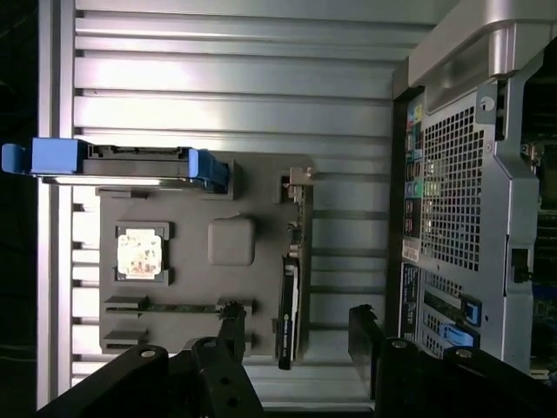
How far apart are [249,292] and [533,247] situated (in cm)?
24.8

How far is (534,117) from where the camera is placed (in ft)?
1.117

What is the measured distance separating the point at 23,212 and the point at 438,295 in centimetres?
141.0

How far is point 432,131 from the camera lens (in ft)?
0.951

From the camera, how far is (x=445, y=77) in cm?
27.6

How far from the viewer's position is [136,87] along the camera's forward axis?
355 mm

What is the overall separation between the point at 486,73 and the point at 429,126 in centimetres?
8.4

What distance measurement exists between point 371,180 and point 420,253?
9.4 cm

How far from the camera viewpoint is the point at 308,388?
369 millimetres

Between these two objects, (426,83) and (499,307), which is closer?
(499,307)

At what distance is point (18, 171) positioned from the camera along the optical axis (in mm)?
198

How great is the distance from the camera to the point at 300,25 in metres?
0.353

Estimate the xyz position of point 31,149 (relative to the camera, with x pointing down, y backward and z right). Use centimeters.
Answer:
(-3.8, -19.9, -14.5)

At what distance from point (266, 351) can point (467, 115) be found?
28.5 cm

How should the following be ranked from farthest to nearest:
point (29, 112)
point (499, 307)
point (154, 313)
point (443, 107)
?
1. point (29, 112)
2. point (154, 313)
3. point (443, 107)
4. point (499, 307)

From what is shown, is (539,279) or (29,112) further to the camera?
(29,112)

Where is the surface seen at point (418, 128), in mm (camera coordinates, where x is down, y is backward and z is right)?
(-79, -316, 130)

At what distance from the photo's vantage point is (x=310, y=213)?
35.4 centimetres

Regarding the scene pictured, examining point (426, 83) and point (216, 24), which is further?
point (216, 24)

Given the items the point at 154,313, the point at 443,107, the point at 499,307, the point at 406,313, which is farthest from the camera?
the point at 406,313

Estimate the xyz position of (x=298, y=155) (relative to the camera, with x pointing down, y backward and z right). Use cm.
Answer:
(-6.0, -35.6, 2.1)

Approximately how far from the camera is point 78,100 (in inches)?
13.99

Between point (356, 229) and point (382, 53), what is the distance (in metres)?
0.186
